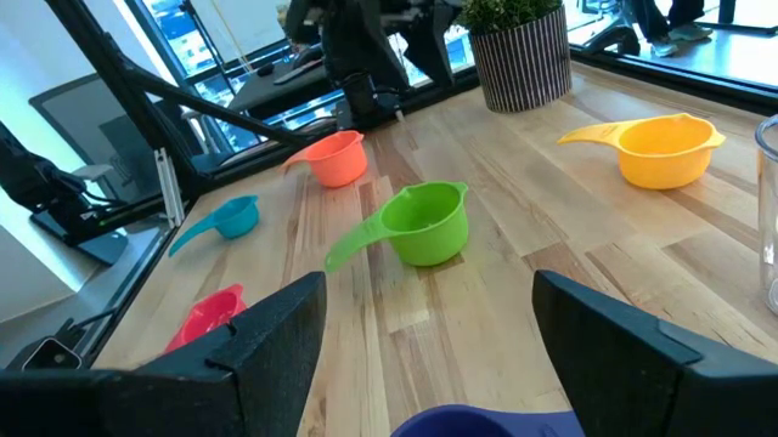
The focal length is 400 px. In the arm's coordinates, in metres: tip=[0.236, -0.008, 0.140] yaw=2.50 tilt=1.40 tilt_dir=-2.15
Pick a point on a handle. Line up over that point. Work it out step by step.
Handle: pixel (368, 231)
Going straight down, the gripper lands: below the image
Gap right in the image ≈ -0.073 m
Gap up in the image ≈ 0.219 m
Image right, in the arm's axes = (cos(yaw), sin(yaw)) = (cos(2.50), sin(2.50)) = (-0.801, 0.598)
Image up, in the arm's axes = (-sin(yaw), cos(yaw)) = (-0.598, -0.801)
Move = gap right × image right + gap up × image up = -0.073 × (-0.801, 0.598) + 0.219 × (-0.598, -0.801) = (-0.072, -0.219) m
Goal = tip + move = (0.236, -0.008) + (-0.072, -0.219) = (0.164, -0.227) m
Length of the move = √((-0.072)² + (-0.219)²) = 0.231 m
Lined up already (within 0.02 m)? 0.231 ≥ 0.02, so no
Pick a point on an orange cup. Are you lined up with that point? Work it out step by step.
Orange cup: pixel (336, 158)
Going straight down, the gripper lands: below the image
Gap right in the image ≈ -0.130 m
Gap up in the image ≈ 0.413 m
Image right, in the arm's axes = (cos(yaw), sin(yaw)) = (cos(2.50), sin(2.50)) = (-0.801, 0.598)
Image up, in the arm's axes = (-sin(yaw), cos(yaw)) = (-0.598, -0.801)
Move = gap right × image right + gap up × image up = -0.130 × (-0.801, 0.598) + 0.413 × (-0.598, -0.801) = (-0.143, -0.409) m
Goal = tip + move = (0.236, -0.008) + (-0.143, -0.409) = (0.093, -0.417) m
Length of the move = √((-0.143)² + (-0.409)²) = 0.433 m
Lined up (within 0.02 m)? 0.433 ≥ 0.02, so no
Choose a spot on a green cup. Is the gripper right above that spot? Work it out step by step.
Green cup: pixel (411, 232)
Going straight down, the gripper lands: below the image
Gap right in the image ≈ -0.033 m
Gap up in the image ≈ 0.193 m
Image right, in the arm's axes = (cos(yaw), sin(yaw)) = (cos(2.50), sin(2.50)) = (-0.801, 0.598)
Image up, in the arm's axes = (-sin(yaw), cos(yaw)) = (-0.598, -0.801)
Move = gap right × image right + gap up × image up = -0.033 × (-0.801, 0.598) + 0.193 × (-0.598, -0.801) = (-0.089, -0.174) m
Goal = tip + move = (0.236, -0.008) + (-0.089, -0.174) = (0.147, -0.182) m
Length of the move = √((-0.089)² + (-0.174)²) = 0.195 m
Lined up (within 0.02 m)? 0.195 ≥ 0.02, so no
